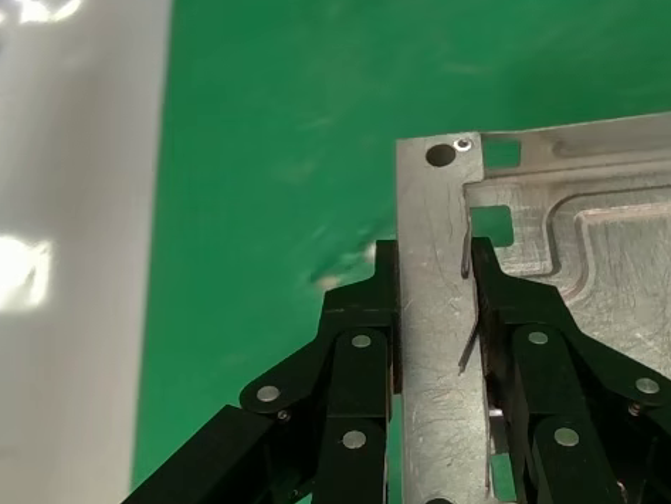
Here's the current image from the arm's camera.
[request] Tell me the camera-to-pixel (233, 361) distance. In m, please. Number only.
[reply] 0.223
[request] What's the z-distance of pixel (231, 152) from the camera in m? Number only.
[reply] 0.249
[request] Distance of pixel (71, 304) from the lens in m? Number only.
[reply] 0.266
